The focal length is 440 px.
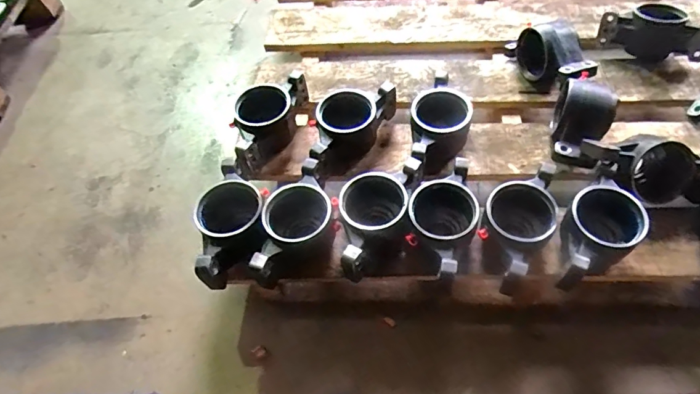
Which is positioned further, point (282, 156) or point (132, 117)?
point (132, 117)

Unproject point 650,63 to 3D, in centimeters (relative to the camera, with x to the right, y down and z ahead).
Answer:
(72.2, -32.1, 100.8)

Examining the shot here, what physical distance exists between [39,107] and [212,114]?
49.0cm

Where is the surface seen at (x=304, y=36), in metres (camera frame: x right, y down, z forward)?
(-0.116, -0.422, 1.186)

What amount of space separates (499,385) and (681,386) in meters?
0.305

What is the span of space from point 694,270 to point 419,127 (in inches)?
21.41

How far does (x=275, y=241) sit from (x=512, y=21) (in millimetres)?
883

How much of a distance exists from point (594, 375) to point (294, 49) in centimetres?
100.7

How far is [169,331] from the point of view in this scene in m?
0.876

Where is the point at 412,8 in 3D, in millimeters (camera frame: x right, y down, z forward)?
(174, -513, 1207)

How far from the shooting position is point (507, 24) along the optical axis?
44.40 inches

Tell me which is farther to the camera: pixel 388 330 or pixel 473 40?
pixel 473 40

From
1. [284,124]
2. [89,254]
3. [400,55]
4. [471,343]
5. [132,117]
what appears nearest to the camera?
[471,343]

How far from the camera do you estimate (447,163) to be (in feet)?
2.810

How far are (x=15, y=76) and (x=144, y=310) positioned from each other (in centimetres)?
90.7

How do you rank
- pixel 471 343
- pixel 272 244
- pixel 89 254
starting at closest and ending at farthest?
1. pixel 272 244
2. pixel 471 343
3. pixel 89 254

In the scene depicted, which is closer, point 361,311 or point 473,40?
point 361,311

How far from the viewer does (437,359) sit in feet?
2.585

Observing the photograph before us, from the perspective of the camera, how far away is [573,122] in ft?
2.654

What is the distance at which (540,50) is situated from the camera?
3.061ft

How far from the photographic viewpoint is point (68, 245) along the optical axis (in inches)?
39.69

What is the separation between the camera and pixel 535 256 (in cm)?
74.5

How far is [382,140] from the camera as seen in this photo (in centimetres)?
94.9
